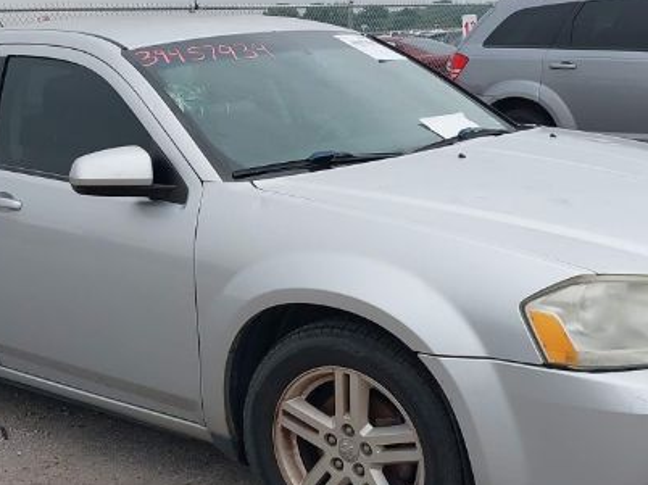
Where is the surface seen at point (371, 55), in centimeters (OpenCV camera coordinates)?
(19, -73, 471)

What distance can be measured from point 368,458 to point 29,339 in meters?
1.55

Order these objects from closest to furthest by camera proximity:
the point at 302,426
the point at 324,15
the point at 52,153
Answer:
the point at 302,426 < the point at 52,153 < the point at 324,15

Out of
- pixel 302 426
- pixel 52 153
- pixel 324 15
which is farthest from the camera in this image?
pixel 324 15

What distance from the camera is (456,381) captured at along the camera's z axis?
306 centimetres

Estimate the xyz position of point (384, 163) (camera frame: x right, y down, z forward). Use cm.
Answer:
(20, -26, 387)

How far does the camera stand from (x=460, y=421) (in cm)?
308

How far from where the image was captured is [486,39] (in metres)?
10.3

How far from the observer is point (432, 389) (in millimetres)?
3144

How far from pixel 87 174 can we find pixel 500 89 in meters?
6.87

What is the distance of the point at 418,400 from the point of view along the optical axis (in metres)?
3.13

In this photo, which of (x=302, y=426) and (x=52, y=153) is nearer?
(x=302, y=426)

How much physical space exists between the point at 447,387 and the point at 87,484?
171 centimetres

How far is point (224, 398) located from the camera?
12.0ft

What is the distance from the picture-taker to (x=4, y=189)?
14.0ft

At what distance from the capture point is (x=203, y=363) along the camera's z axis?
3.67m

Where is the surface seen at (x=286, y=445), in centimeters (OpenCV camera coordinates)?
(-11, 62, 353)

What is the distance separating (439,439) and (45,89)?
2.09 m

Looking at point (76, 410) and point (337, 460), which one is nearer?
point (337, 460)

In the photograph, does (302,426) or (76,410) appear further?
(76,410)

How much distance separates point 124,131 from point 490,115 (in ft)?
5.05

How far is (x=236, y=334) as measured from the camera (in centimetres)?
355

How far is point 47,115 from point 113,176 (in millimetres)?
802
